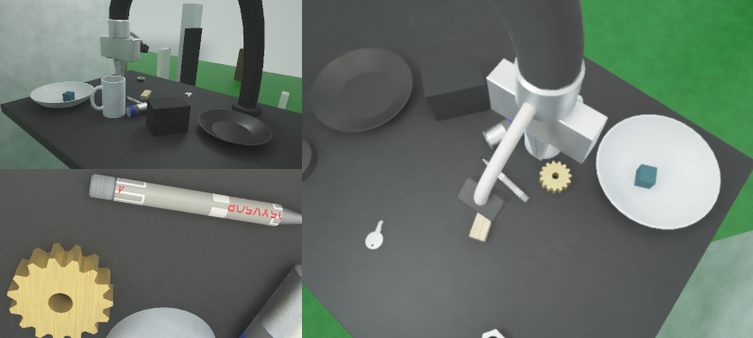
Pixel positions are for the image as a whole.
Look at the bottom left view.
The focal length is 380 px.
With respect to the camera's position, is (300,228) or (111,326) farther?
(111,326)

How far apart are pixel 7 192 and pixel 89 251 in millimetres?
48

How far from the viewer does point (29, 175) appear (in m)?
0.166

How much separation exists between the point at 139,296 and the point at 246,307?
2.39 inches

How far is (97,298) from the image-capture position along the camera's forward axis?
184 millimetres

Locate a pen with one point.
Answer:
(194,202)

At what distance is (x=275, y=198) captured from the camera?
181 mm

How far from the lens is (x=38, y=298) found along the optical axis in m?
0.182

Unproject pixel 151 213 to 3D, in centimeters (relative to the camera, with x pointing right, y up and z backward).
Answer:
(0.0, 1.9, -18.0)

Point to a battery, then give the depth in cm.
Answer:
(290, 322), 18.4 cm

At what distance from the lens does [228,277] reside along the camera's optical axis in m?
0.203

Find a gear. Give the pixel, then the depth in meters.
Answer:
(66, 280), 0.177 meters

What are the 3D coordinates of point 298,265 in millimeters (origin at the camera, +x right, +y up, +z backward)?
(75, -6, -196)

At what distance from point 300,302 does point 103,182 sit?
10.7cm

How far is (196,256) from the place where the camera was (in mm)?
194

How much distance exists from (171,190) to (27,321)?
0.320 feet

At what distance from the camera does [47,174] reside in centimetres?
16.6

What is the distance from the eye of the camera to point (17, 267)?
0.621 feet
